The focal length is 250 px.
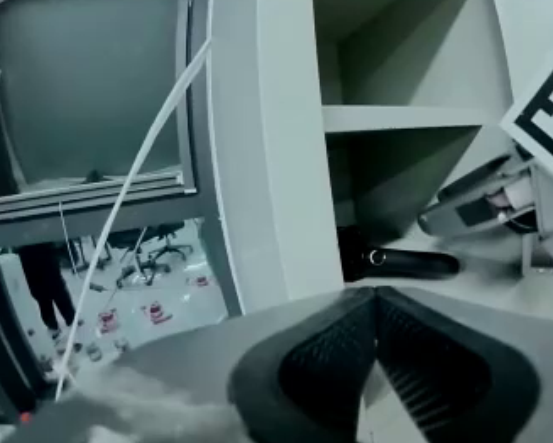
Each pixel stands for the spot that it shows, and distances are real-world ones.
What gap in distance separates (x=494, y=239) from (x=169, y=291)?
156.2cm

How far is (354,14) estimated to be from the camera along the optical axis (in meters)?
0.350

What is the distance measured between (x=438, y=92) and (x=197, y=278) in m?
1.657

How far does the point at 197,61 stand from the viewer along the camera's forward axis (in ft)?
1.469

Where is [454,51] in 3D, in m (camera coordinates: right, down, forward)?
(0.231, -0.227, 0.234)

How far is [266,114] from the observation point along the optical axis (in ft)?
0.362

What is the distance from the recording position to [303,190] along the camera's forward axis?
122 mm

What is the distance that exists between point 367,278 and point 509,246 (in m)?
0.195

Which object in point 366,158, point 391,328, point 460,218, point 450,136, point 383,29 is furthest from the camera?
point 366,158

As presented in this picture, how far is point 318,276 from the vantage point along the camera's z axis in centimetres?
13.2

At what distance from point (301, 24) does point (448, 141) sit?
303 mm

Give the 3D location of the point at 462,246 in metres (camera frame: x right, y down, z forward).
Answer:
(0.270, 0.052, 0.322)

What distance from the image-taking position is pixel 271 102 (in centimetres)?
11.0

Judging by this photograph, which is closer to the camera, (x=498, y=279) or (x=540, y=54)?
(x=540, y=54)

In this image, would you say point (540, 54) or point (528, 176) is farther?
point (540, 54)

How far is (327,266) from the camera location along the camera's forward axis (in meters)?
0.132

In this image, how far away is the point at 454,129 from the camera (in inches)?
10.98
